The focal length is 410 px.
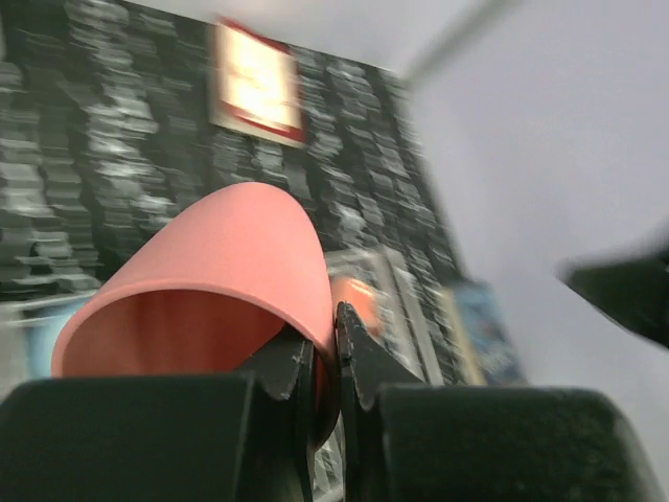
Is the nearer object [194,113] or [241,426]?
[241,426]

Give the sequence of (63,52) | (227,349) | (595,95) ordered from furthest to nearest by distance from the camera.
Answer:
(595,95)
(63,52)
(227,349)

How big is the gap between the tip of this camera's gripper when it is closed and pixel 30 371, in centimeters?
37.3

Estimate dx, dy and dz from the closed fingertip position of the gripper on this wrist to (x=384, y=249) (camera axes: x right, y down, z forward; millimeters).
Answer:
(85, -29, 561)

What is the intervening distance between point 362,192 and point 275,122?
0.193 metres

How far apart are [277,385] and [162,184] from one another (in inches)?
19.68

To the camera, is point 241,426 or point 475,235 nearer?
point 241,426

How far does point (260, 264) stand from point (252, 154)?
535 mm

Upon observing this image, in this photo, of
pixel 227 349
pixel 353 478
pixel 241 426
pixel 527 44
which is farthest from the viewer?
pixel 527 44

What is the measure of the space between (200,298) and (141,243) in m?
0.346

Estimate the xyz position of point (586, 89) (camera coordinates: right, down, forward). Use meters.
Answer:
(0.437, -0.288, 0.702)

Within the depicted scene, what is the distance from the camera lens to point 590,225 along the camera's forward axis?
71.8 cm

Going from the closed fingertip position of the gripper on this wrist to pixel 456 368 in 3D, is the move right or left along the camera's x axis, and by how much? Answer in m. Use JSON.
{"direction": "right", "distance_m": 0.214}

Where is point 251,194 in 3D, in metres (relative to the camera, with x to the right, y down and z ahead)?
(-0.032, -0.023, 0.156)

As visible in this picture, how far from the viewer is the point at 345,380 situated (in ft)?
0.263

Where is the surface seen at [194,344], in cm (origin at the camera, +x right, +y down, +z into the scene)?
(-5.7, 3.6, 16.3)

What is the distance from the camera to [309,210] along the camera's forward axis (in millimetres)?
641

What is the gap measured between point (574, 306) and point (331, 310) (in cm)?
77.2

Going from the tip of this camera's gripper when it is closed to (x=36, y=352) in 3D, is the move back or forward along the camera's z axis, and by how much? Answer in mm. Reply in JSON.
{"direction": "forward", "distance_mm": 233}

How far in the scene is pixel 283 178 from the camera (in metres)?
0.632

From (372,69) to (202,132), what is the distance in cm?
46.8

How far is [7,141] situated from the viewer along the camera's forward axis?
42.8 cm

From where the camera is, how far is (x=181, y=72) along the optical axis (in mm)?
586

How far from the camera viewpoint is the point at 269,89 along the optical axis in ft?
2.143

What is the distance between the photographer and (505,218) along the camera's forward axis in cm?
83.8

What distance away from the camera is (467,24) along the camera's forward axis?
0.843 meters

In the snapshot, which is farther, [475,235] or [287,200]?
[475,235]
